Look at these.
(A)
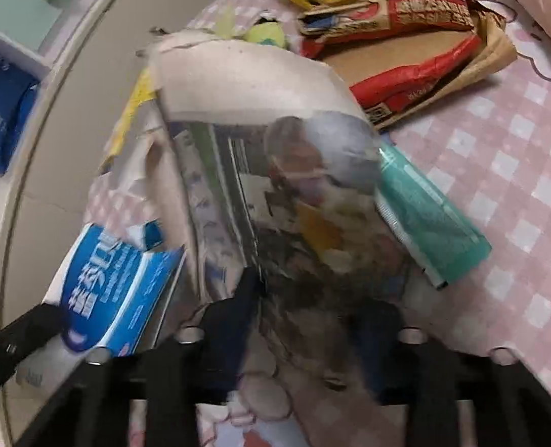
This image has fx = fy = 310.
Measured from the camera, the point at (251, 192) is 4in away.
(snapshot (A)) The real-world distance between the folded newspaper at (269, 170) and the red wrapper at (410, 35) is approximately 4in.
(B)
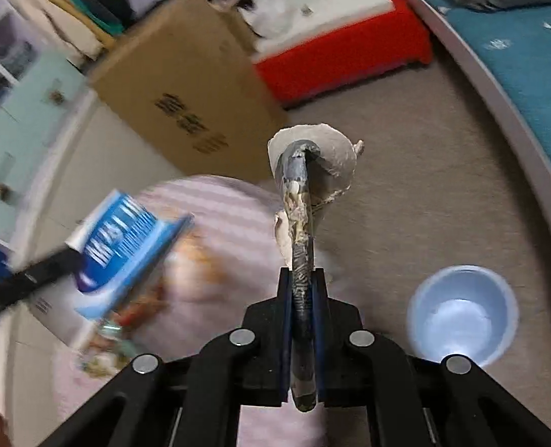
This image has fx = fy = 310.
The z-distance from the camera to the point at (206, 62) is 36in.
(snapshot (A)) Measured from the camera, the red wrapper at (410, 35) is 5in away.
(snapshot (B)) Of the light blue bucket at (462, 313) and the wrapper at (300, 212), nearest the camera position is the wrapper.
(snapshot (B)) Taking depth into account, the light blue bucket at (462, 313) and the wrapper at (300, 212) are 34in apart.
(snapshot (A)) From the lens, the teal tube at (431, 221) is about 5in away.
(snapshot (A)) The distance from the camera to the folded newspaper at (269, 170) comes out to 4in.
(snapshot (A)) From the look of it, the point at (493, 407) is 2in from the camera.
